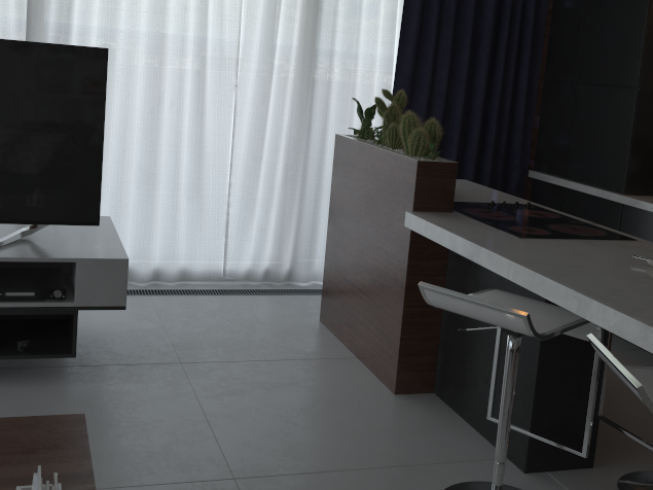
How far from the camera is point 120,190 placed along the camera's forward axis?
16.3ft

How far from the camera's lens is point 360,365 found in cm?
406

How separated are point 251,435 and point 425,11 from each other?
298cm

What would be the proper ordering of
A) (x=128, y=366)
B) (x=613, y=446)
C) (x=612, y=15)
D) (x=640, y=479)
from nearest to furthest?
(x=640, y=479) → (x=613, y=446) → (x=128, y=366) → (x=612, y=15)

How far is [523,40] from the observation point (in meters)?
5.47

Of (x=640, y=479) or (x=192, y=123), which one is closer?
(x=640, y=479)

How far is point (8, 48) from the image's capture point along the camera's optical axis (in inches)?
134

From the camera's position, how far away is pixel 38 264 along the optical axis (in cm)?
387

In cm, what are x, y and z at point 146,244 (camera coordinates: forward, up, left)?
(505, 1, 99)

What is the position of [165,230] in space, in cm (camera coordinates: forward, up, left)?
(511, 9, 90)

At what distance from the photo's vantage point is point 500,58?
17.7 feet

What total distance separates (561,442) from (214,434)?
3.94ft

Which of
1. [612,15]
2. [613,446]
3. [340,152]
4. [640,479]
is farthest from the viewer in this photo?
[612,15]

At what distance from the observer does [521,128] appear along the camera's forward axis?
18.2 ft

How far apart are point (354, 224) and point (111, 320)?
1.26 metres

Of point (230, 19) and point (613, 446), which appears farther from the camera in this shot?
point (230, 19)

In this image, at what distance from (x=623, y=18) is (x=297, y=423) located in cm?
285

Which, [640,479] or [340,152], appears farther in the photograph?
[340,152]

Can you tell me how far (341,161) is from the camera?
441cm

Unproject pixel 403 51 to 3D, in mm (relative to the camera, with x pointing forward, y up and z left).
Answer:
(5225, 1124, -449)

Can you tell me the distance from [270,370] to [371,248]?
0.68m

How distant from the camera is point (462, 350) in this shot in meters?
3.55

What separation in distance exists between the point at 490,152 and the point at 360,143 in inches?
62.2
